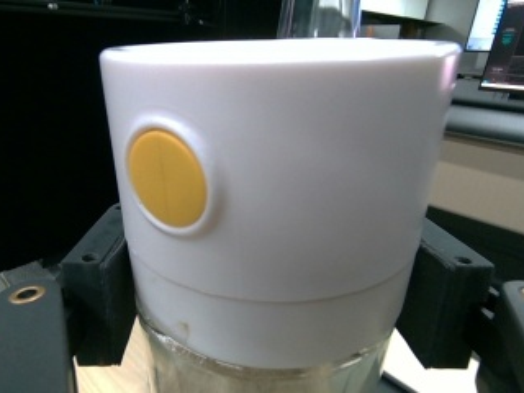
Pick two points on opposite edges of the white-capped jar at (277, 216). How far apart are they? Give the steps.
Physical span ≈ 5.7 cm
Edges: (123, 216), (423, 216)
Apparent span = 423 − 123 = 300 px
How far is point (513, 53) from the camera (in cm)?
165.0
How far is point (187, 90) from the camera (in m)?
0.050
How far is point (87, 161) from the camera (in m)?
1.369
